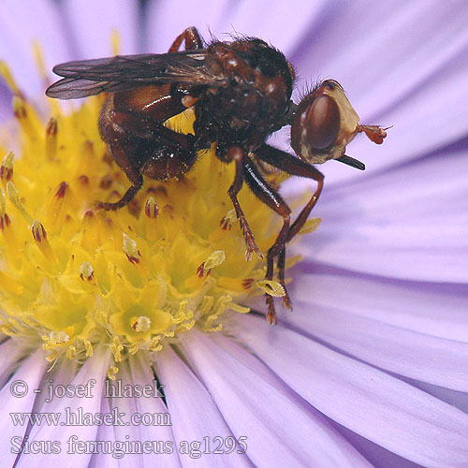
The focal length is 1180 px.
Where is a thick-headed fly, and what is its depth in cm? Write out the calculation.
Pixel: (223, 120)
Opposite edges: (54, 69), (363, 165)
Apparent size = √((363 − 54)² + (165 − 69)²) = 324 px
Real size ≈ 1.0 cm
Depth = focal length × real size / apparent size = 1180 × 1.0 / 324 = 3.6 cm
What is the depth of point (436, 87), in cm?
4.7
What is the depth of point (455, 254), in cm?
4.2
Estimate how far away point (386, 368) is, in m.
0.040
